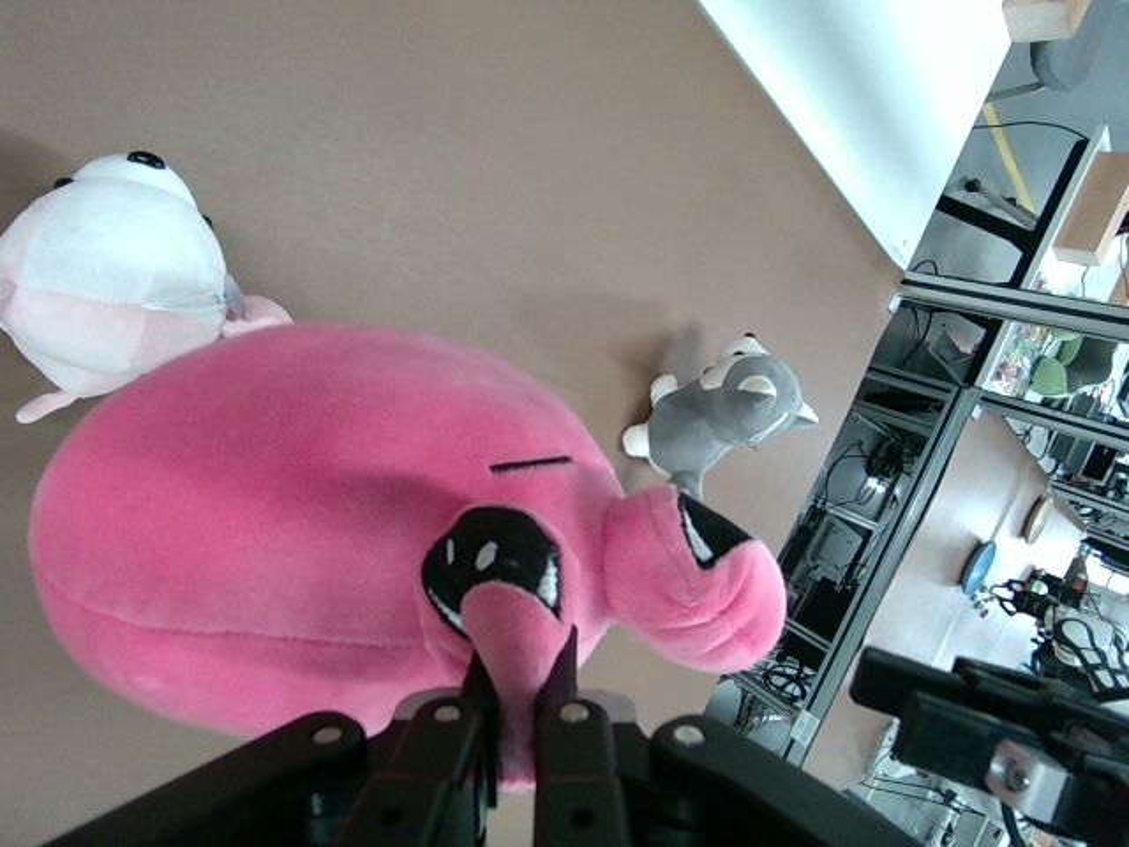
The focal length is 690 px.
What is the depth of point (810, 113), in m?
0.860
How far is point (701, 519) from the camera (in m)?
0.188
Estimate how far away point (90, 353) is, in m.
0.321
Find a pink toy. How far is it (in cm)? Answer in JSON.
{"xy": [336, 512], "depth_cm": 17.6}
